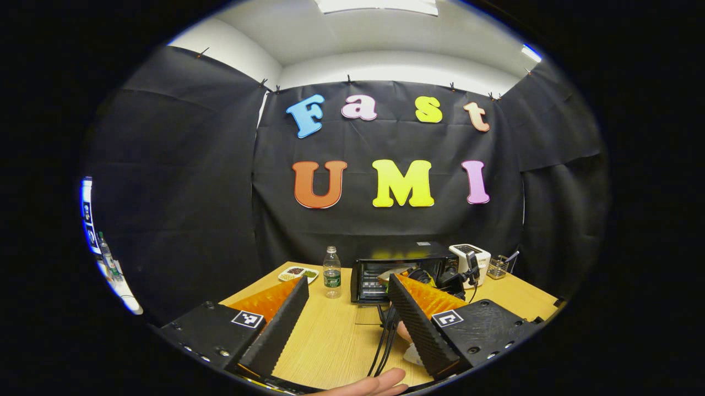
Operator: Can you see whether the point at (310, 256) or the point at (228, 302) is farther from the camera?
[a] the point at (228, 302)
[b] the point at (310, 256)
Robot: b
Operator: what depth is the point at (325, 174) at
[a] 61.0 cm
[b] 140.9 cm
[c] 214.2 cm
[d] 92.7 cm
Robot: d
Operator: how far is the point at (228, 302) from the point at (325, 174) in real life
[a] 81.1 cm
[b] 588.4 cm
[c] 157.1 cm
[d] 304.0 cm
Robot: a
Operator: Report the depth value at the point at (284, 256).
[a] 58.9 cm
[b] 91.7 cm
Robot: b
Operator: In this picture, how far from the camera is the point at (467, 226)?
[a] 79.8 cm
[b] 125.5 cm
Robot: a
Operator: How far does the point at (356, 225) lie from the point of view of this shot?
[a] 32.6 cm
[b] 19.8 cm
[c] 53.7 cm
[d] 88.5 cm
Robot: d
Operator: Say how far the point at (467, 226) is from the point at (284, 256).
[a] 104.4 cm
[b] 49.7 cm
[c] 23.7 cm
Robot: a
